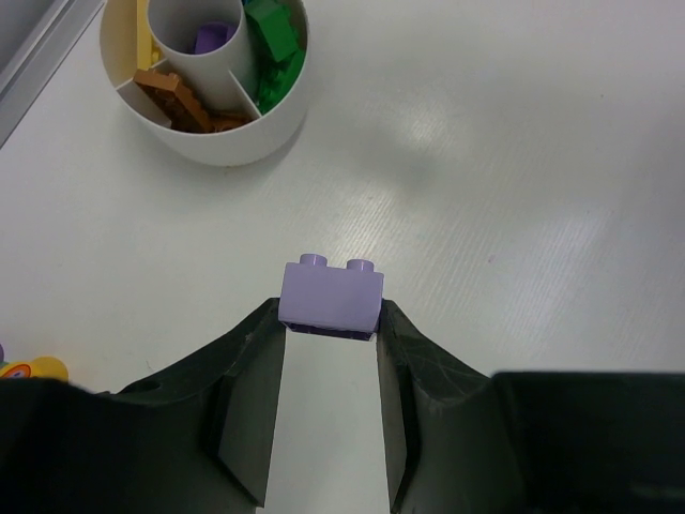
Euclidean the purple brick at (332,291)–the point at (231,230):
264 mm
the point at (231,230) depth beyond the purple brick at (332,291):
243 mm
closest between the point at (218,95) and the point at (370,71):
the point at (218,95)
